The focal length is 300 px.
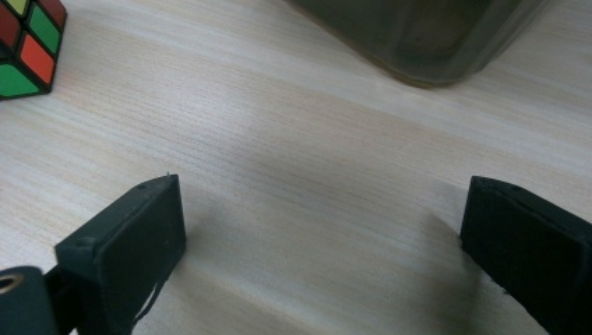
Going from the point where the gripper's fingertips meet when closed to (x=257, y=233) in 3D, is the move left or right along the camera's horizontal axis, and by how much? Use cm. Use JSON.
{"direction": "left", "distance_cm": 2.1}

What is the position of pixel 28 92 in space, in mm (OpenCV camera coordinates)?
(-109, -30, 123)

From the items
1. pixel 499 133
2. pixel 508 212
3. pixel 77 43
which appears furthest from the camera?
pixel 77 43

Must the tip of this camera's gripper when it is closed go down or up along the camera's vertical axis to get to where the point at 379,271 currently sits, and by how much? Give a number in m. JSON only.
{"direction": "down", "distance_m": 0.026}

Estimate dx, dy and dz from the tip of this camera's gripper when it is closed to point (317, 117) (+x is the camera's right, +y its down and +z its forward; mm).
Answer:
(0, -26, 9)

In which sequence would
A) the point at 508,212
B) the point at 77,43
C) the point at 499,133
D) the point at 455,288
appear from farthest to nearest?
the point at 77,43
the point at 499,133
the point at 455,288
the point at 508,212

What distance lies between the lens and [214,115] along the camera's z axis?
0.402 feet

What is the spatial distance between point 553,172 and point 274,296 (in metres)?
0.11

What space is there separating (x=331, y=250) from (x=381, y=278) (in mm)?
17

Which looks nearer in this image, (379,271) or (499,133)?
(379,271)

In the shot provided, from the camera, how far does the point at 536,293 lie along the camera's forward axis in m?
0.06

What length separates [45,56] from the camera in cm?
12.6

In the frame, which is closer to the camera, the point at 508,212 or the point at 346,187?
the point at 508,212

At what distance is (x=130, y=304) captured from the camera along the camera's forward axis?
0.06m

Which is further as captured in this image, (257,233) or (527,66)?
(527,66)

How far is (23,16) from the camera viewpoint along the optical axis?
4.65 inches

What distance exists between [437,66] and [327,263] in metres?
0.09

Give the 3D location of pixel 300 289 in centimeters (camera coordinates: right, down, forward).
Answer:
(0.2, 3.7, 9.2)

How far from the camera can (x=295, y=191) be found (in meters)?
0.11

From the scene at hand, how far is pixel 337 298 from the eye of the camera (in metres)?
0.09

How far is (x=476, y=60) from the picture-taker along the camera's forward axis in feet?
0.38

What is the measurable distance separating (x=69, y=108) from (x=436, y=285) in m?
0.15

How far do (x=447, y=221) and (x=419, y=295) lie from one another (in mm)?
27

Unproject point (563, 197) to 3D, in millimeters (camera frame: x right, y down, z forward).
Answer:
(94, 11, 106)

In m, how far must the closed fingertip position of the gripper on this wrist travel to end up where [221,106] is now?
0.05

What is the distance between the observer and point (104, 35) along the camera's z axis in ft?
0.47
